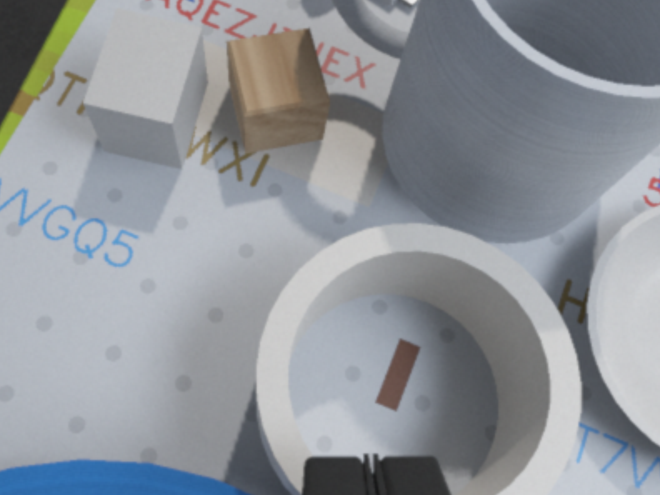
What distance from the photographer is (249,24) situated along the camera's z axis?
299 millimetres

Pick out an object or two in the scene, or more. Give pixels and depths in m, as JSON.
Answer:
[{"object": "mug", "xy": [579, 4], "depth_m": 0.272}, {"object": "cube", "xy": [277, 89], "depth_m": 0.255}, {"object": "block", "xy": [147, 89], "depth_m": 0.245}]

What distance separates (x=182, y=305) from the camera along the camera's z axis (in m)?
0.258

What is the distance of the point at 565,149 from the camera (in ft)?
0.675

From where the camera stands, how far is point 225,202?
0.893 ft

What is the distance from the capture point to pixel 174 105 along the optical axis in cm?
24.4

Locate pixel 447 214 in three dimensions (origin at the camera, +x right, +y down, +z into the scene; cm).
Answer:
(4.3, -1.2, 26.8)

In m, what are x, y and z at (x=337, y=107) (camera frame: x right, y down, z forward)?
(0.003, -0.055, 0.290)

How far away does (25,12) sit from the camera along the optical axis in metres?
0.981

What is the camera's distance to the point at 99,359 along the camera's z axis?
0.249 m

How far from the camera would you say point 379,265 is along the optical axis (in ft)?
0.757
